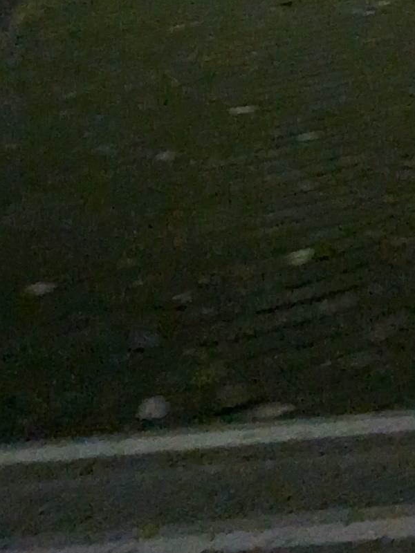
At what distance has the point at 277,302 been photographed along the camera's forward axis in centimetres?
333

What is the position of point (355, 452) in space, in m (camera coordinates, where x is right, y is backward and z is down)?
(0.31, -2.35, 0.37)

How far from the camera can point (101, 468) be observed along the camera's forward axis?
8.09 feet

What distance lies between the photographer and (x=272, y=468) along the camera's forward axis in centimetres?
230

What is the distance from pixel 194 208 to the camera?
3959 mm

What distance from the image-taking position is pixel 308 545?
1.87 meters

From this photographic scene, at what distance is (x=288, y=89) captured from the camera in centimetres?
483

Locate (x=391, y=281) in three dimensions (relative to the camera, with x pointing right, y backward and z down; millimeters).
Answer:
(558, -3335, 16)

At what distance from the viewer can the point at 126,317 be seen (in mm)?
3388

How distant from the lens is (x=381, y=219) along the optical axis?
3678mm

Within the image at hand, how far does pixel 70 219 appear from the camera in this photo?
403 cm
